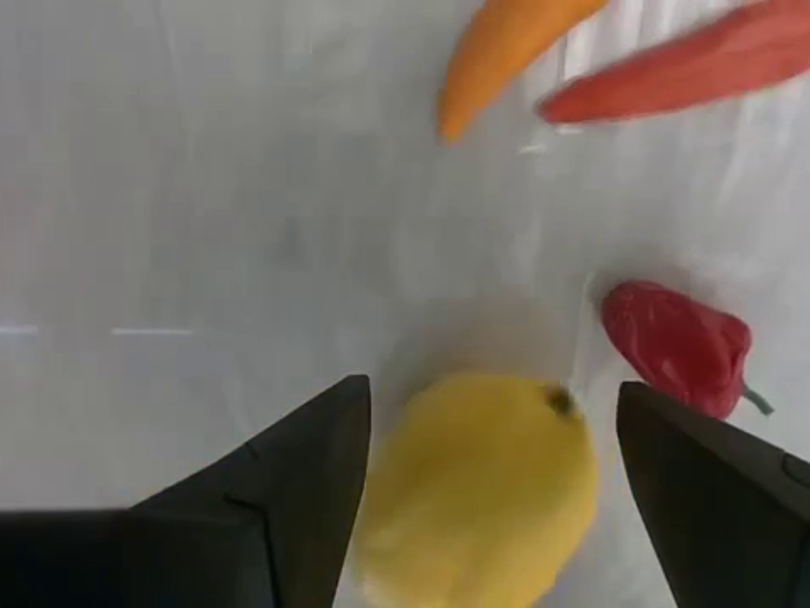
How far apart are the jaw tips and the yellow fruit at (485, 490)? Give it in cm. Approximately 1.8 centimetres.
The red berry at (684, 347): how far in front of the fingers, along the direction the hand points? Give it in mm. Approximately 12 millimetres.
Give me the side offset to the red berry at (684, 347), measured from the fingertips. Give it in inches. Right by 1.6 inches.
